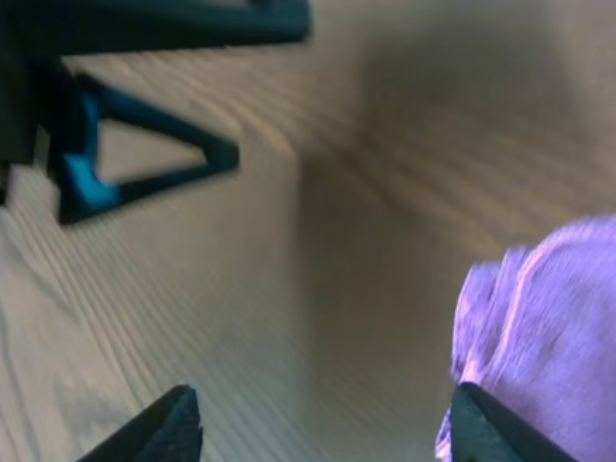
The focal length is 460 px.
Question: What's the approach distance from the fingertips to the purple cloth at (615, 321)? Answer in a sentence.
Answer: The approach depth from the fingertips to the purple cloth at (615, 321) is about 7.8 centimeters.

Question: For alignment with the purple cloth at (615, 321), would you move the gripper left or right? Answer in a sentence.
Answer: With the gripper as reference, the purple cloth at (615, 321) sits to the right.

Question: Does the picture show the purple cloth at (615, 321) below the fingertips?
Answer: No.

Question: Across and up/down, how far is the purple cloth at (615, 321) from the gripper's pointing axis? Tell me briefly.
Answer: Go 11.5 centimeters right and 2.7 centimeters down.

